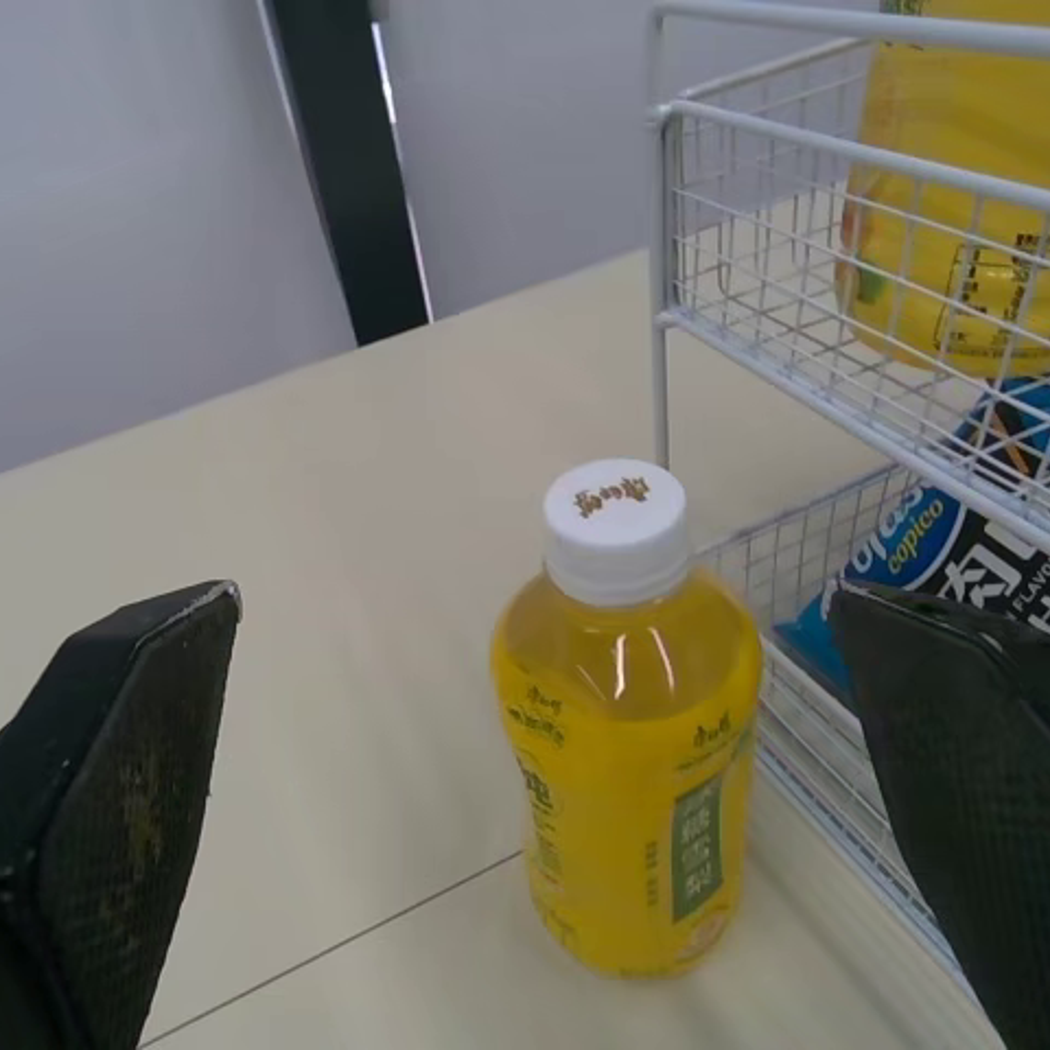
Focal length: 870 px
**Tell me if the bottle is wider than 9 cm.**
Nope.

